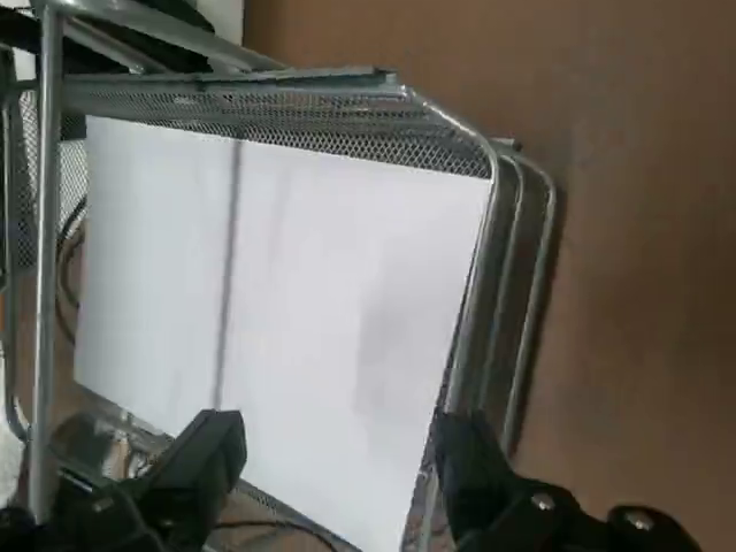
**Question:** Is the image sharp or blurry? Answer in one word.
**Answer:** Blurry

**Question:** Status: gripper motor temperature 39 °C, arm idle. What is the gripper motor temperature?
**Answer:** The gripper motor temperature is 39 °C.

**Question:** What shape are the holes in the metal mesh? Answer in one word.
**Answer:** Diamond

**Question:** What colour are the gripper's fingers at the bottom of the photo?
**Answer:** They are black.

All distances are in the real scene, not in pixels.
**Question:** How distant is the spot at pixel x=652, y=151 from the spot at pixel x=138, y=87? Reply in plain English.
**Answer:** That's roughly 0.339 metres.

